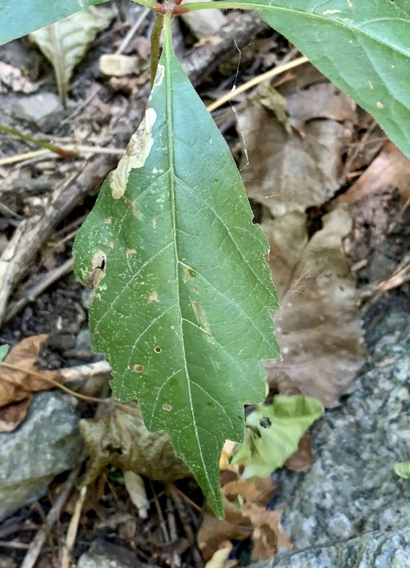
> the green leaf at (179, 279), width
About 42 millimeters across.
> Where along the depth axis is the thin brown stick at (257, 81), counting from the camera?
Looks like 209 millimeters.
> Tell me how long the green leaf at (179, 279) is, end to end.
My estimate is 115 millimeters.
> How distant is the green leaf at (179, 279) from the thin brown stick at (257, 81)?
They're about 89 millimeters apart.
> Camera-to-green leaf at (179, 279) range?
Close to 150 millimeters.
